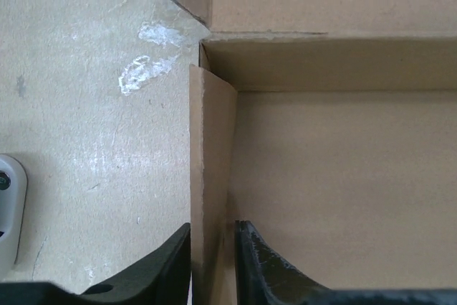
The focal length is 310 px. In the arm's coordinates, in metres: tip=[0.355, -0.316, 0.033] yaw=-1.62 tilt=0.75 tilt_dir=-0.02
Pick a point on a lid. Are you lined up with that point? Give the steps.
Lid: pixel (353, 18)
Going straight down, the gripper lands at: (218, 224)
Error right in the image ≈ 0.046 m
Error up in the image ≈ 0.077 m
Image right, in the arm's axes = (cos(yaw), sin(yaw)) = (cos(-1.62), sin(-1.62)) = (-0.049, -0.999)
Image up, in the arm's axes = (-sin(yaw), cos(yaw)) = (0.999, -0.049)
Move = error right × image right + error up × image up = 0.046 × (-0.049, -0.999) + 0.077 × (0.999, -0.049) = (0.075, -0.050) m
Goal = tip + move = (0.355, -0.316) + (0.075, -0.050) = (0.430, -0.366) m
Length of the move = √(0.075² + (-0.050)²) = 0.090 m
Lined up (within 0.02 m)? 0.090 ≥ 0.02, so no
